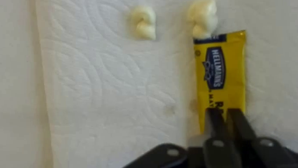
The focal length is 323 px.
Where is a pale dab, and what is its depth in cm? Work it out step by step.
Location: (203, 18)
Endpoints: (187, 19), (217, 16)
Apparent size = √((217 − 187)² + (19 − 16)²) = 30 px
Actual size ≈ 1.6 cm
Depth = focal length × actual size ÷ apparent size = 323 × 1.6 ÷ 30 = 17.2 cm
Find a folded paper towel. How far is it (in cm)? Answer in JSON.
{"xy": [112, 126], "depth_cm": 20.1}
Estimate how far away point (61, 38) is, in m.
0.182
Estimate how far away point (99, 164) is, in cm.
21.1
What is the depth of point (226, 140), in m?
0.132
